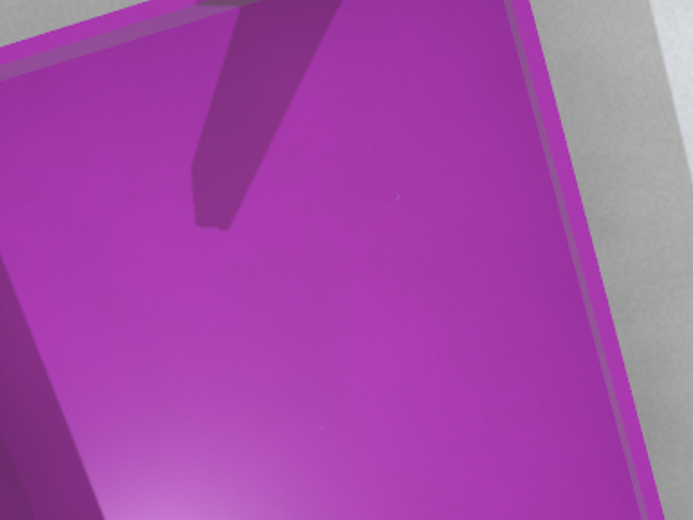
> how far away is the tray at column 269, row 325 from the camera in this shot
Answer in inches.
6.1 in
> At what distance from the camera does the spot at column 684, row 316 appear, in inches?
5.8 in
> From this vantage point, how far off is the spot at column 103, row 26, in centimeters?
12.8 cm
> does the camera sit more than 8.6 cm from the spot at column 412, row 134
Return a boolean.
true
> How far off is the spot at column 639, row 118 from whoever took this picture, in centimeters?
14.1 cm
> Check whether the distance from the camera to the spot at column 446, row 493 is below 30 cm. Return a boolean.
true
